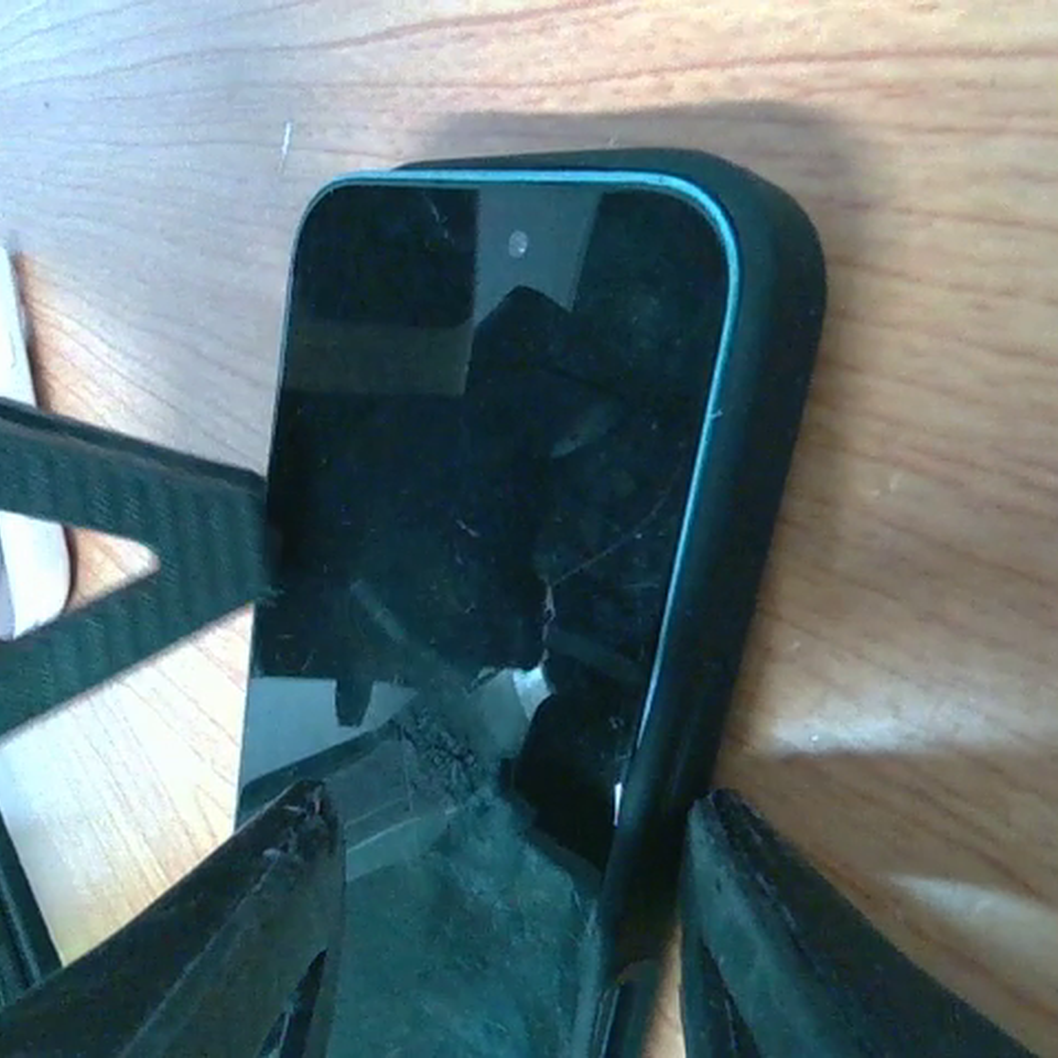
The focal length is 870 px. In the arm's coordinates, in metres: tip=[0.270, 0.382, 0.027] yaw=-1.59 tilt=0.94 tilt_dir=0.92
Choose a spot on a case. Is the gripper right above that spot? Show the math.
Case: pixel (774, 331)
Going straight down, the gripper lands at: (537, 813)
Offset right in the image ≈ 0.029 m
Offset up in the image ≈ 0.050 m
Image right, in the arm's axes = (cos(yaw), sin(yaw)) = (cos(-1.59), sin(-1.59)) = (-0.019, -1.000)
Image up, in the arm's axes = (-sin(yaw), cos(yaw)) = (1.000, -0.019)
Move = offset right · image right + offset up · image up = 0.029 · (-0.019, -1.000) + 0.050 · (1.000, -0.019) = (0.049, -0.030) m
Goal = tip + move = (0.270, 0.382) + (0.049, -0.030) = (0.319, 0.352) m
Distance to move = √(0.049² + (-0.030)²) = 0.057 m
Lined up (within 0.02 m)? 0.057 ≥ 0.02, so no
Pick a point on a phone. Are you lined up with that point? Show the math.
Phone: pixel (488, 439)
Going straight down, the gripper lands at: (537, 813)
Offset right in the image ≈ -0.006 m
Offset up in the image ≈ 0.043 m
Image right, in the arm's axes = (cos(yaw), sin(yaw)) = (cos(-1.59), sin(-1.59)) = (-0.019, -1.000)
Image up, in the arm's axes = (-sin(yaw), cos(yaw)) = (1.000, -0.019)
Move = offset right · image right + offset up · image up = -0.006 · (-0.019, -1.000) + 0.043 · (1.000, -0.019) = (0.043, 0.005) m
Goal = tip + move = (0.270, 0.382) + (0.043, 0.005) = (0.313, 0.387) m
Distance to move = √(0.043² + 0.005²) = 0.043 m
Lined up (within 0.02 m)? 0.043 ≥ 0.02, so no
